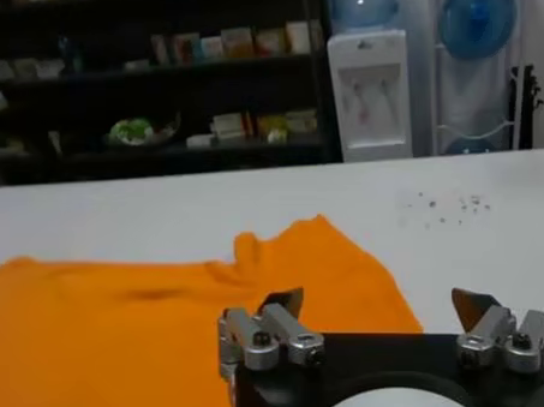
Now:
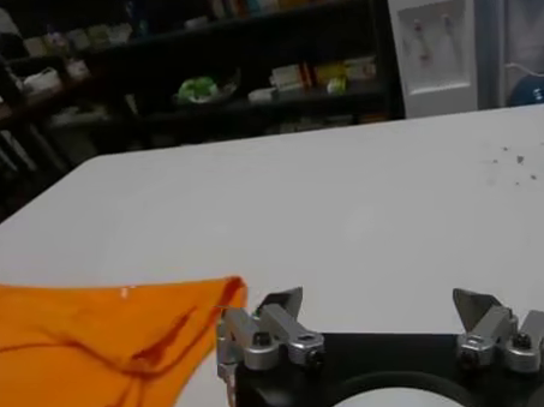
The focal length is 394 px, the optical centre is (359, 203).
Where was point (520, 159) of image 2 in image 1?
[432, 203]
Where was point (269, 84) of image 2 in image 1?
[209, 131]
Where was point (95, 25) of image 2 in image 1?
[22, 58]
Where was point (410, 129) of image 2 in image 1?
[334, 173]
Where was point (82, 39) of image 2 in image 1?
[5, 70]
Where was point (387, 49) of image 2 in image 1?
[328, 105]
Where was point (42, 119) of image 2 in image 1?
out of view
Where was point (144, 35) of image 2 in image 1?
[77, 72]
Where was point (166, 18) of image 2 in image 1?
[104, 58]
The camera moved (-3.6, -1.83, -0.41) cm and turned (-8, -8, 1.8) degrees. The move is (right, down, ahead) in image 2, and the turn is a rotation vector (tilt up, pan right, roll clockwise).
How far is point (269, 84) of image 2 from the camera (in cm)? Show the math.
Same point in image 1: (209, 131)
Lens distortion: small
With the camera's turn undone = (209, 131) rotated by (8, 8, -1.8) degrees = (262, 81)
Disparity in x = 262 − 269 = -7 px, too small to triangulate
Depth by eye ≈ 211.3 cm
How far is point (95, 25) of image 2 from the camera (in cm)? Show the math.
Same point in image 1: (22, 58)
Lens distortion: small
With the camera's turn undone = (22, 58) rotated by (8, 8, -1.8) degrees = (87, 20)
Disparity in x = 87 − 95 = -8 px, too small to triangulate
Depth by eye ≈ 209.0 cm
